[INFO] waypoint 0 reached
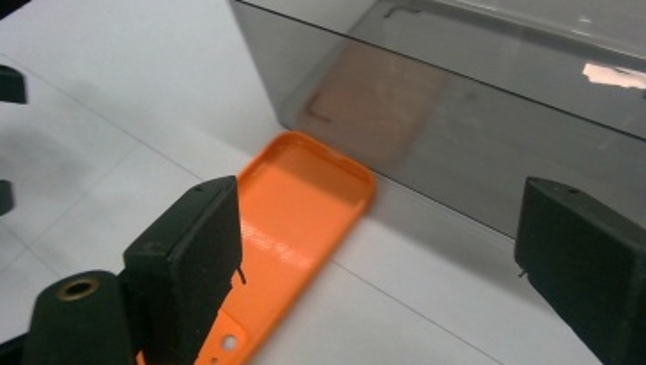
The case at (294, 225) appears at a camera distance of 8.8 in.
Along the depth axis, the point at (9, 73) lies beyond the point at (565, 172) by 3.9 in.
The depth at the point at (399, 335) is 7.4 in.
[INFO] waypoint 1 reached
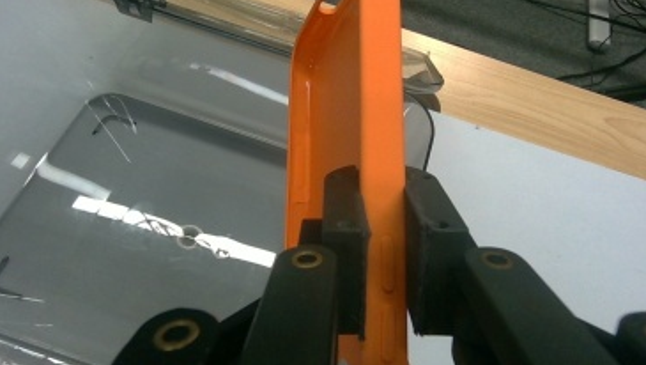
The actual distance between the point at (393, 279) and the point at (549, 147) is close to 12.2 in.
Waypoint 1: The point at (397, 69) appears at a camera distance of 3.9 in.
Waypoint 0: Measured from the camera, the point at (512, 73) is 10.0 in away.
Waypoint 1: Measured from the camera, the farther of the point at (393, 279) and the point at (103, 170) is the point at (103, 170).
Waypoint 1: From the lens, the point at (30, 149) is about 10.3 in away.
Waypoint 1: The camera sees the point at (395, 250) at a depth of 3.5 in.
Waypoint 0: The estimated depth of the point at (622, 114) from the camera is 8.9 in.
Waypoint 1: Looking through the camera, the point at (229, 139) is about 11.1 in away.
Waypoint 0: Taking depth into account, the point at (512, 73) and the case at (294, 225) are 7.0 in apart.
